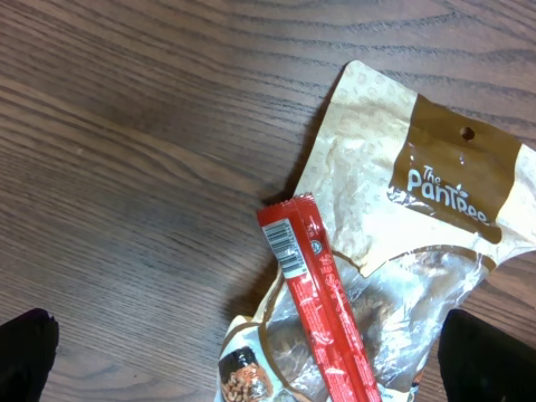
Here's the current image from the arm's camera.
claw tip to the red snack stick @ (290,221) distance:
112 mm
the beige snack pouch forward offset from the gripper tips along the gripper's axis:
105 mm
the beige snack pouch horizontal side vs hand:
Right
